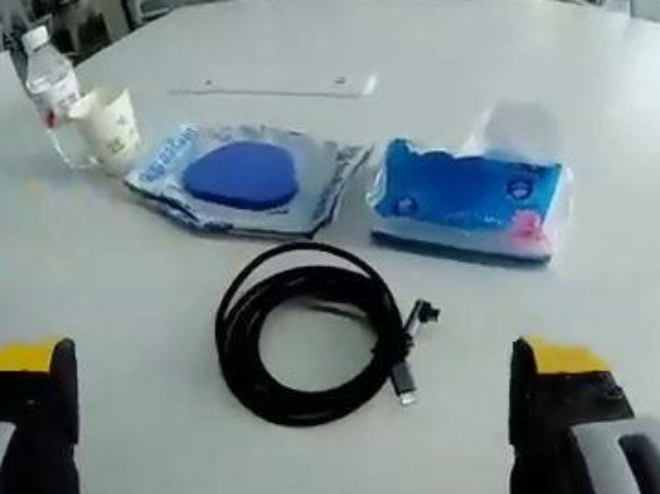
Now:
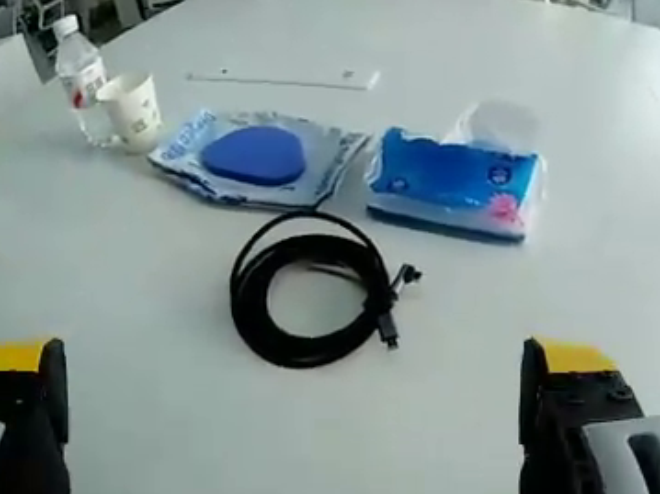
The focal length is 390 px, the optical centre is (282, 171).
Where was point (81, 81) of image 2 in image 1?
[53, 98]
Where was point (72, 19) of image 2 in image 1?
[43, 32]
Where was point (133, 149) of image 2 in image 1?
[111, 171]
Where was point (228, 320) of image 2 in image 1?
[217, 370]
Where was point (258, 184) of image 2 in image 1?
[246, 208]
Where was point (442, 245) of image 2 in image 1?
[458, 272]
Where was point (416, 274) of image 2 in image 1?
[433, 312]
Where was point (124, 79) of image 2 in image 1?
[99, 95]
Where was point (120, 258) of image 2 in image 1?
[96, 295]
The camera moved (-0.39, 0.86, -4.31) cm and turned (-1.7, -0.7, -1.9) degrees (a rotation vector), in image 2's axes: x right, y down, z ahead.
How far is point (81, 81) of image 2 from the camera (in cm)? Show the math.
Match in image 1: (53, 98)
Lens distortion: too large to triangulate
Depth by eye: about 43.4 cm
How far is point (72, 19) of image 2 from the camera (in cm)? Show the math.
Match in image 1: (43, 32)
Lens distortion: too large to triangulate
Depth by eye: about 40.8 cm
